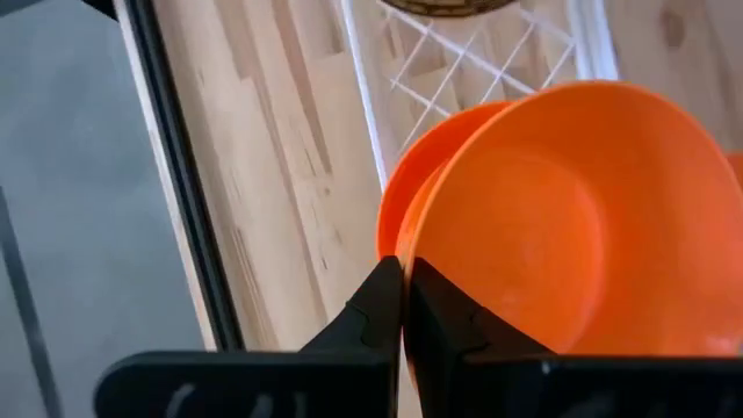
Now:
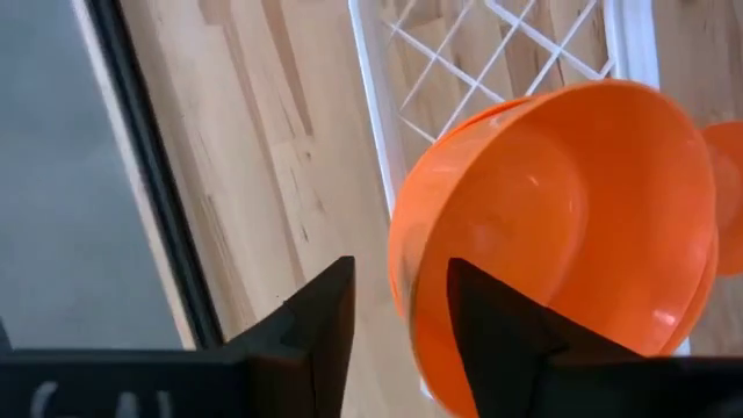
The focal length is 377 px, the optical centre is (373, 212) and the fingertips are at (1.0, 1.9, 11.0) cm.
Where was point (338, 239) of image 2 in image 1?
[354, 269]
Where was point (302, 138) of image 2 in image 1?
[322, 176]
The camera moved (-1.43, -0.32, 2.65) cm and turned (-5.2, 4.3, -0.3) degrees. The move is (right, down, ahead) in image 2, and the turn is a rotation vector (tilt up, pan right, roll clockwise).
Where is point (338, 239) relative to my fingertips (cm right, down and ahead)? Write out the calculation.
In image 1: (354, 269)
Lens distortion: small
With the camera's turn undone = (354, 269) rotated by (5.2, -4.3, 0.3) degrees = (326, 234)
Shift in x = 326 − 338 = -12 px
Pixels from centre = 326 − 373 = -47 px
Depth = (focal length × move right − pixels from centre × move ahead) ÷ shift = (377 × (-1.43) − (-47) × 2.65) ÷ (-12) = (-539.11 − (-124.55)) ÷ (-12) = -414.56 ÷ (-12) = 34.5 cm
Right of the camera = (x − centre x) × depth ÷ focal length = (338 − 373) × 34.5 ÷ 377 = -3.2 cm
Down from the camera = (y − centre y) × depth ÷ focal length = (239 − 212) × 34.5 ÷ 377 = 2.5 cm
From the fingertips = (right, down, depth) − fingertips = (-3.2, 2.5, 34.5) − (1.0, 1.9, 11.0) = (-4.2, 0.6, 23.5) cm
Between the fingers? no
